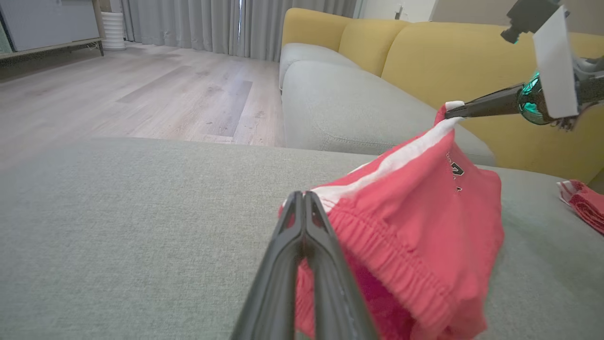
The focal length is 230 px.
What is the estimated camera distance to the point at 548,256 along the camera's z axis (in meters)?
0.234

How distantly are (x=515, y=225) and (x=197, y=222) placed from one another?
36.1 centimetres

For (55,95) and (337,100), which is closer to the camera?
(337,100)

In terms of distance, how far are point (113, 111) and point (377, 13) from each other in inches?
98.38

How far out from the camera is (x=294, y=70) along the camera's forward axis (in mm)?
1214

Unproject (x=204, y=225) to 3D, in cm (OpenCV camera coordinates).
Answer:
(-8.7, 4.1, 20.6)

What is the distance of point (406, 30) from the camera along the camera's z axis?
4.231ft

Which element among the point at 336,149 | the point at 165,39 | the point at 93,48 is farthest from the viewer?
the point at 165,39

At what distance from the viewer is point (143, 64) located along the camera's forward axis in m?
2.054

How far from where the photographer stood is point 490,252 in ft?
0.647

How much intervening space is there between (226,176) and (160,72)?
2.185 m

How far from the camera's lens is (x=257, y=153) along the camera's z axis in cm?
35.1

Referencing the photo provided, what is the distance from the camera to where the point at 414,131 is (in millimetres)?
606

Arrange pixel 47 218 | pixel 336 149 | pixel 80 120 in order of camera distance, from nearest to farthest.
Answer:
1. pixel 47 218
2. pixel 336 149
3. pixel 80 120

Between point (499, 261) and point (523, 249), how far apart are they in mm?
49

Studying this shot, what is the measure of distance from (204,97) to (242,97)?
0.277 m

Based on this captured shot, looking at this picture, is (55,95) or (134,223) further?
(55,95)

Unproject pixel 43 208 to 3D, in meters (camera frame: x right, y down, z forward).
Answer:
(-0.239, 0.027, 0.201)

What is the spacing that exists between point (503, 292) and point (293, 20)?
2766 millimetres

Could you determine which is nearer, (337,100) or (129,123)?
(337,100)

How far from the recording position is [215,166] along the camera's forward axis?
294 millimetres

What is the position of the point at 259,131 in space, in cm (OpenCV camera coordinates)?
(-23.0, -26.9, 127.1)

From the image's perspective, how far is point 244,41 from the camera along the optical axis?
308.1cm
